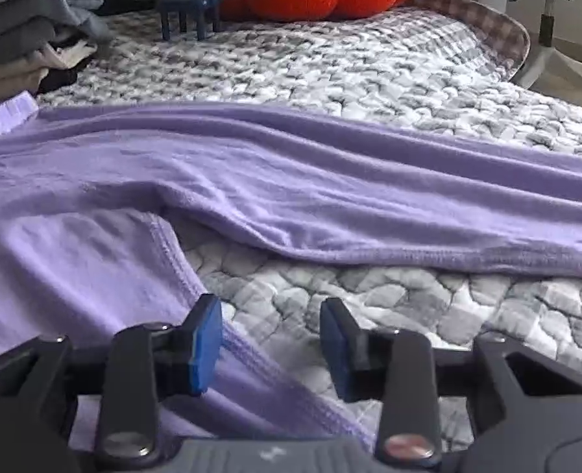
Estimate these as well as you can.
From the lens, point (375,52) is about 0.43 meters away.
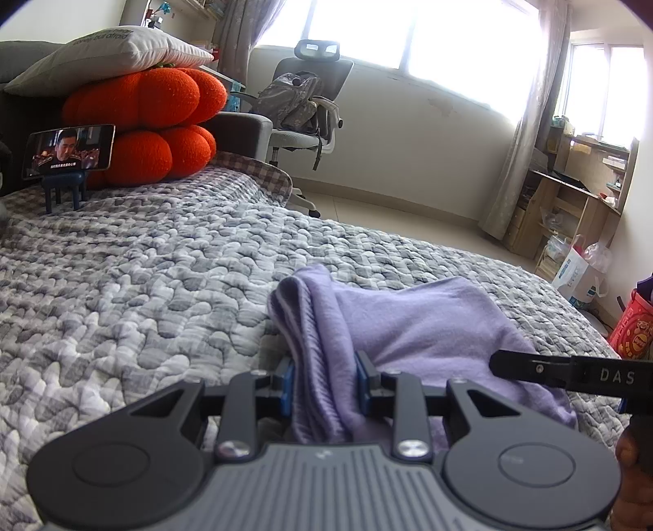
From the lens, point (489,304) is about 0.22 meters away.
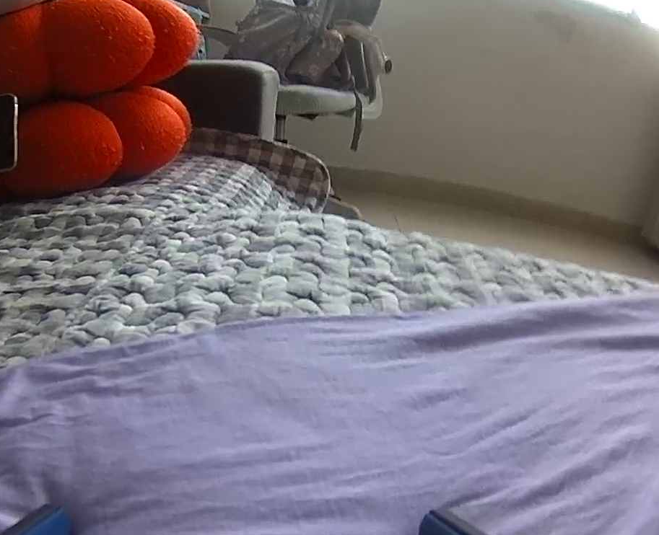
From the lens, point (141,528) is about 0.12 meters away.
